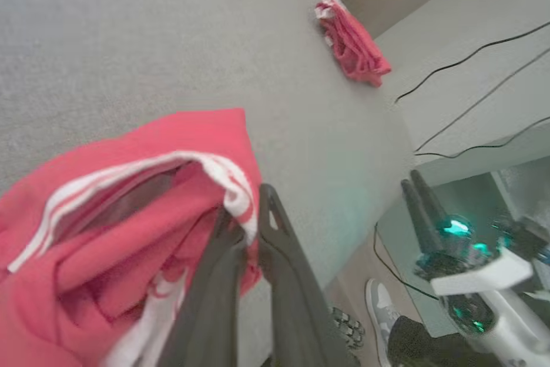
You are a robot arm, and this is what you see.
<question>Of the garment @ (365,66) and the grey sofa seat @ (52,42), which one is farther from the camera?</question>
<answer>The garment is the more distant one.</answer>
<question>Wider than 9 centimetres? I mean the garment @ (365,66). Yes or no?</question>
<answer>No.</answer>
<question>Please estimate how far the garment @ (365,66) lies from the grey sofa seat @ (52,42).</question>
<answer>I get 42.9 centimetres.</answer>
